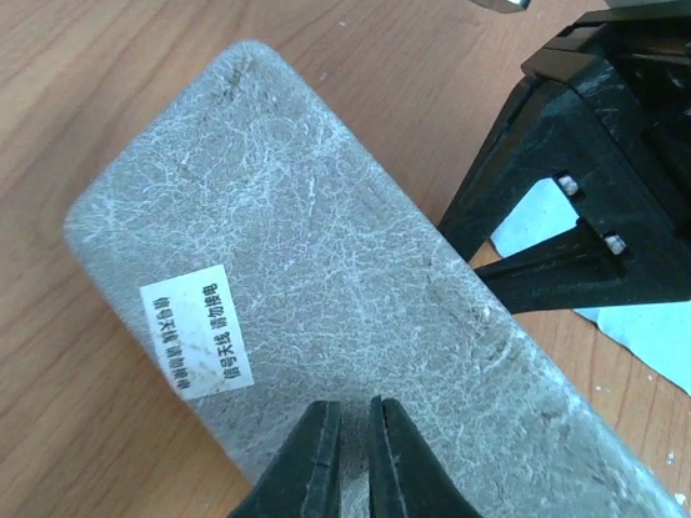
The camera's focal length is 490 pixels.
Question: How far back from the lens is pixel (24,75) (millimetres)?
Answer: Roughly 155 millimetres from the viewpoint.

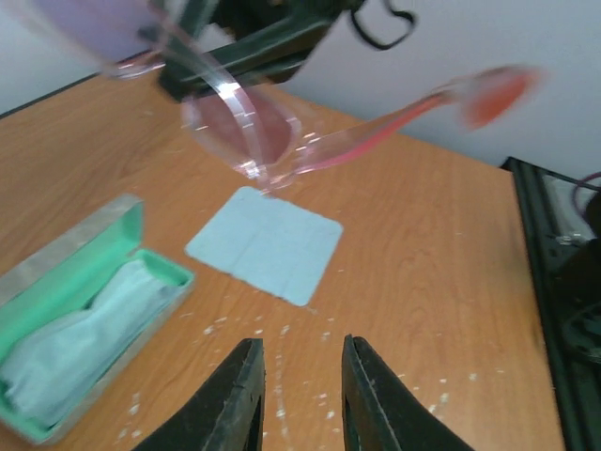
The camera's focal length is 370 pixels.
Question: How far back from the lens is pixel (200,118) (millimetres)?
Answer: Roughly 172 millimetres from the viewpoint.

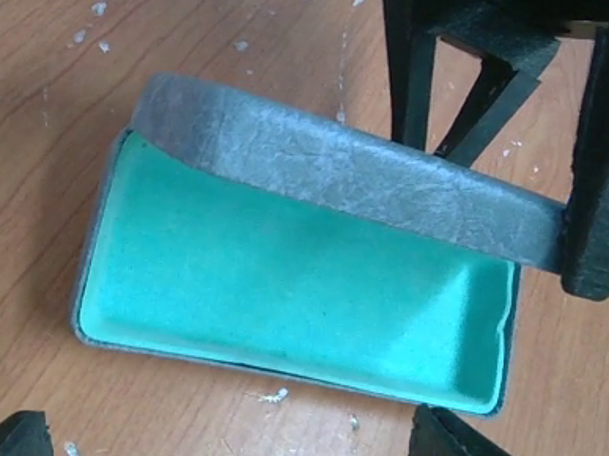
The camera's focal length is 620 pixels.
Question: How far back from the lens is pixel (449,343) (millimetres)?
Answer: Roughly 242 millimetres from the viewpoint.

